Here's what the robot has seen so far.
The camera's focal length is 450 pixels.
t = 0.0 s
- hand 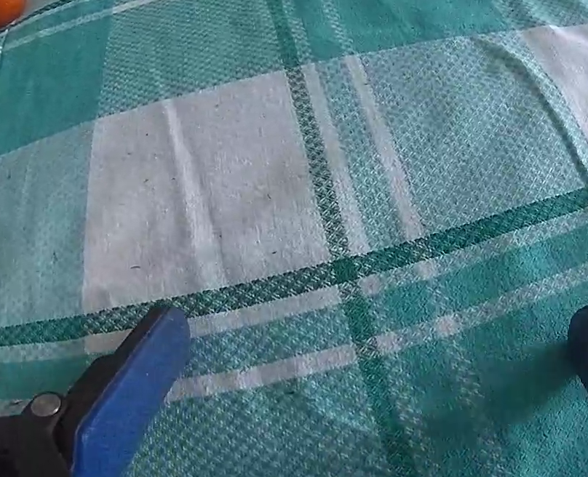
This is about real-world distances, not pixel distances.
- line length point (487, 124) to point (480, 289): 2.2 inches
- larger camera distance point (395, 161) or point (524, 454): point (395, 161)
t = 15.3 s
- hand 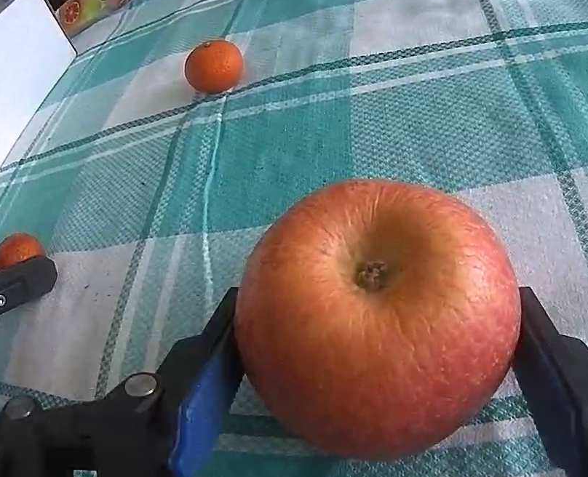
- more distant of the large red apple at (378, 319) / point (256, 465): point (256, 465)
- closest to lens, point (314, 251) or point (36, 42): point (314, 251)
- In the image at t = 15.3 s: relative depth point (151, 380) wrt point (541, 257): -1.5 inches
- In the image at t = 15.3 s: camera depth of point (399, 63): 8.0 inches
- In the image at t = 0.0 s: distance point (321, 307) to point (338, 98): 2.8 inches
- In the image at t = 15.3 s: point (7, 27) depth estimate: 12.8 inches
